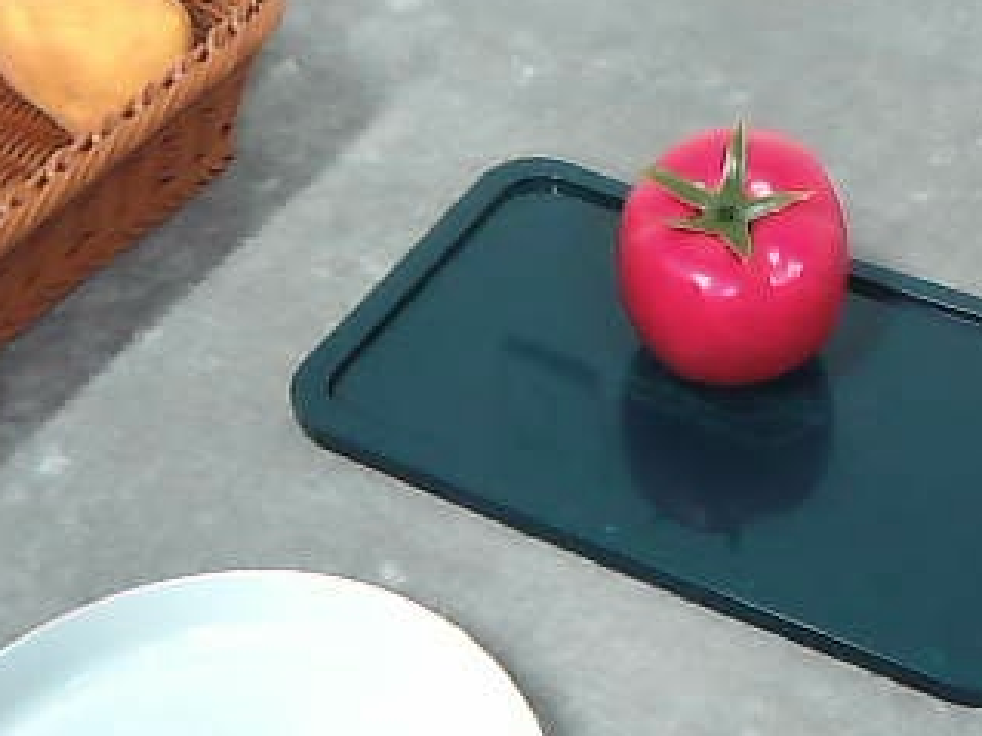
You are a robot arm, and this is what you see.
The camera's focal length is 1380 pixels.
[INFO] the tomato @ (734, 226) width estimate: 73 mm
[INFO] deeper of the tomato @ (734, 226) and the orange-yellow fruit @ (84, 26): The orange-yellow fruit
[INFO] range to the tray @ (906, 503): 447 mm
